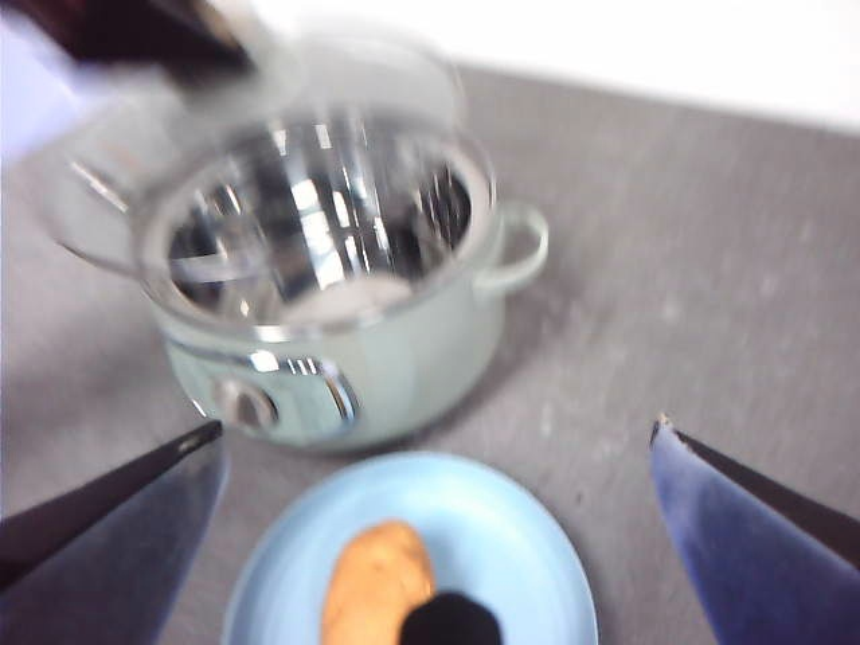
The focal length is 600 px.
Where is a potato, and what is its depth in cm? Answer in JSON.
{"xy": [383, 570], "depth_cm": 30.7}
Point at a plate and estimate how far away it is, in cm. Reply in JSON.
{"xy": [500, 551], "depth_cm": 36.7}
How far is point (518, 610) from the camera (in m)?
0.345
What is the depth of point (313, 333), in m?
0.328
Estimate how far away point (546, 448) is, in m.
0.419
